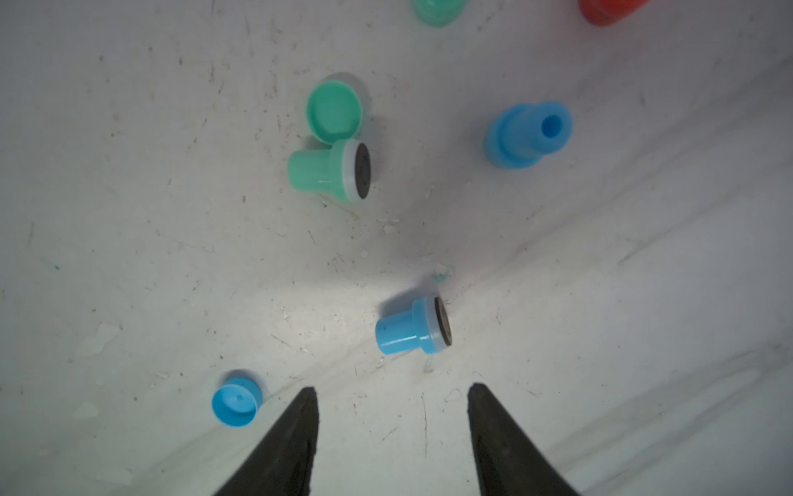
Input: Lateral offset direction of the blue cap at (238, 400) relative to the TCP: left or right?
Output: Left.
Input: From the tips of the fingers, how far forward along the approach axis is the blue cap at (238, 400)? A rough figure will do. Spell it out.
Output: Five centimetres.
